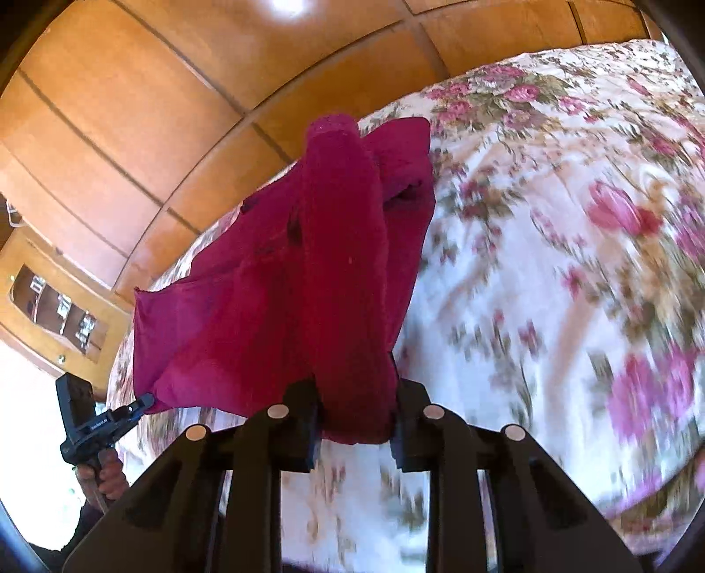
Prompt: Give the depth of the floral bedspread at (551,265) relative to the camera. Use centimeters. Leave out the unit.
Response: 13.2

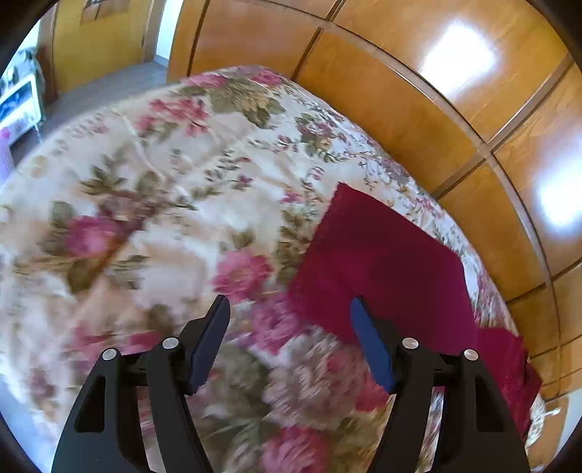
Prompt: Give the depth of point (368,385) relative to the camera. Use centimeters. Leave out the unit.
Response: 14.1

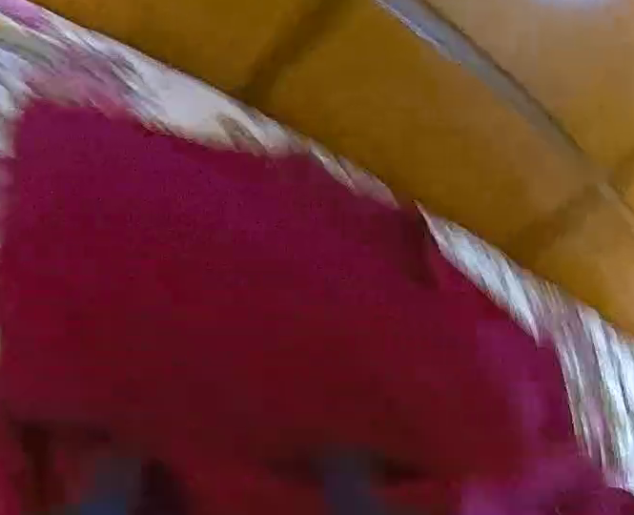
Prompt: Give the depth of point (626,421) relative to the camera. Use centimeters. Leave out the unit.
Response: 66.4

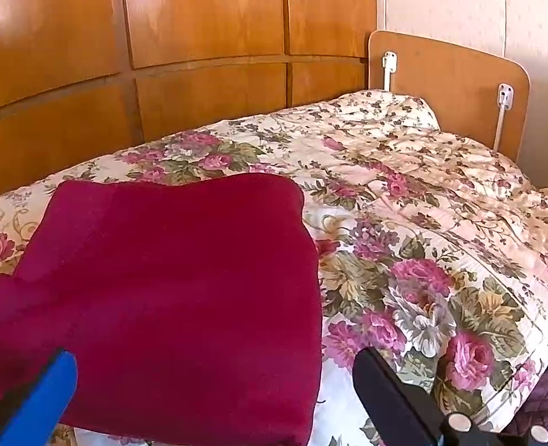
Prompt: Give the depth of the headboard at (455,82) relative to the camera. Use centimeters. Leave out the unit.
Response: 72.9

